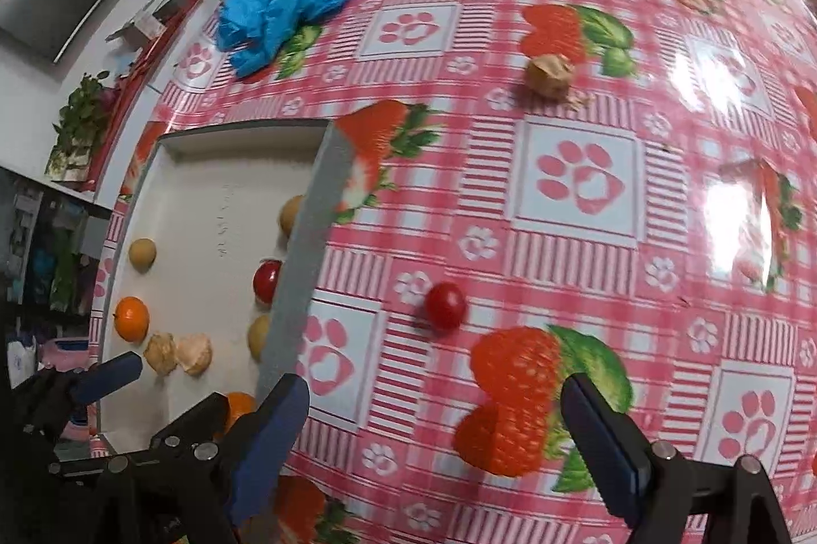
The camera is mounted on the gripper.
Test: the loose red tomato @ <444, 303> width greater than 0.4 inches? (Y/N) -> Y.
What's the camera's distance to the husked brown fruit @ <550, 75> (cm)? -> 16.3 centimetres.
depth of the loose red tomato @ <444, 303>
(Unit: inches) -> 6.4 inches.
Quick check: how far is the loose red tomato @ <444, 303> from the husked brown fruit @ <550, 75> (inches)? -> 5.5 inches.
